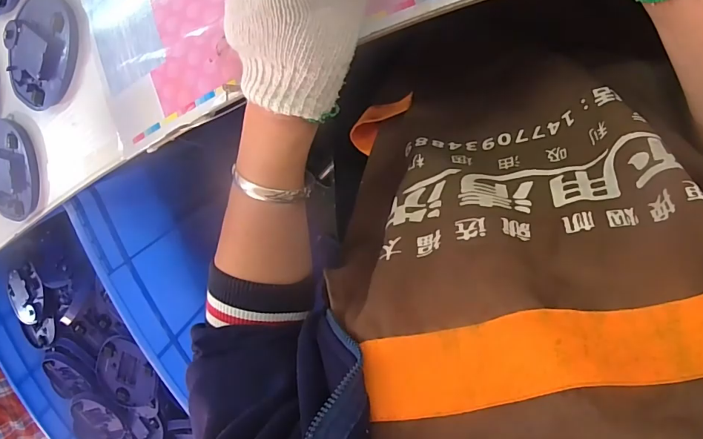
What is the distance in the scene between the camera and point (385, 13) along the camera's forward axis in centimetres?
27.3

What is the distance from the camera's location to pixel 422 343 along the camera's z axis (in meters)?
0.204

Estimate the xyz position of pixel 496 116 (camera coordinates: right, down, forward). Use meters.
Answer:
(0.113, -0.082, 0.342)

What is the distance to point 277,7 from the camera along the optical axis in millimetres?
215

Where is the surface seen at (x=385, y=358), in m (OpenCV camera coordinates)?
(0.014, 0.065, 0.209)

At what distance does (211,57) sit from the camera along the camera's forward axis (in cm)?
31.2

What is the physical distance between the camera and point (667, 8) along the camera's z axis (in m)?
0.204

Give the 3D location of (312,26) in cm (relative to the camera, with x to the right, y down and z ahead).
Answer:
(-2.5, -10.0, 22.7)

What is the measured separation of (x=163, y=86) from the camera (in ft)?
1.081

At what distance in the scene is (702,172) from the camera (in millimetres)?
231

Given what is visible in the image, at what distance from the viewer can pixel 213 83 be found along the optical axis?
1.044ft

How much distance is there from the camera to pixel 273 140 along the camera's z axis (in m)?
0.276
